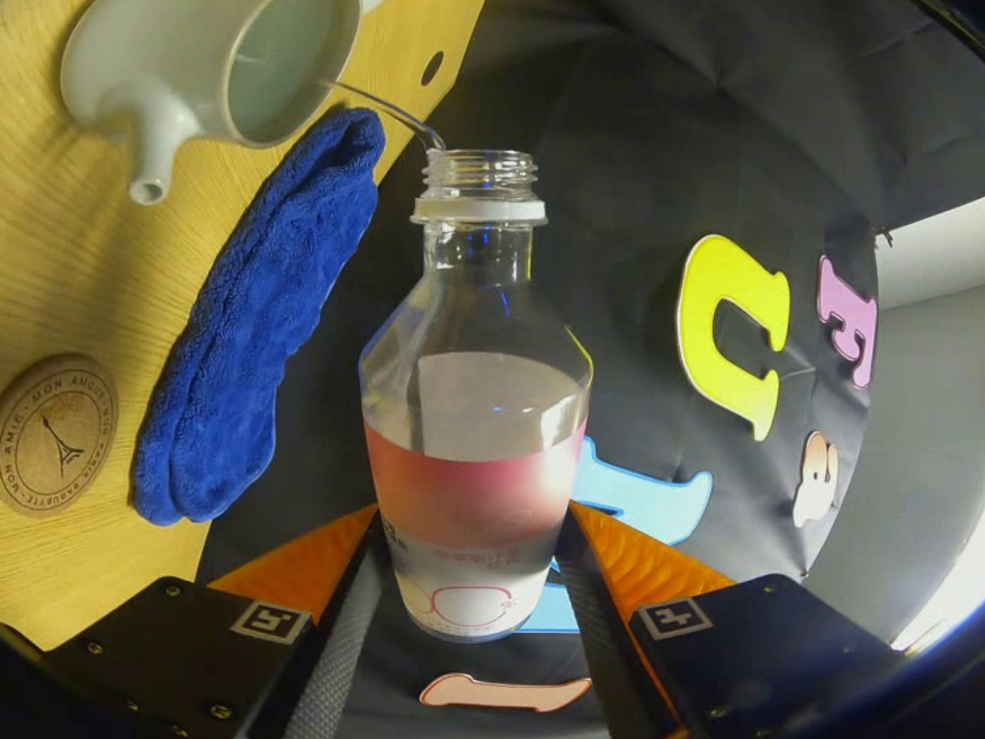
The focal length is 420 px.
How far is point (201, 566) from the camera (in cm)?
37.8
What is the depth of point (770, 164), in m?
0.73
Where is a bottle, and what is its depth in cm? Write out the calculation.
Location: (474, 358)
Endpoints: (362, 395), (588, 395)
Apparent size = 588 - 362 = 226 px
Actual size ≈ 5.2 cm
Depth = focal length × actual size / apparent size = 420 × 5.2 / 226 = 9.7 cm
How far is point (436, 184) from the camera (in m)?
0.09
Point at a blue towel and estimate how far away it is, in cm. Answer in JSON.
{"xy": [207, 427], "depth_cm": 25.6}
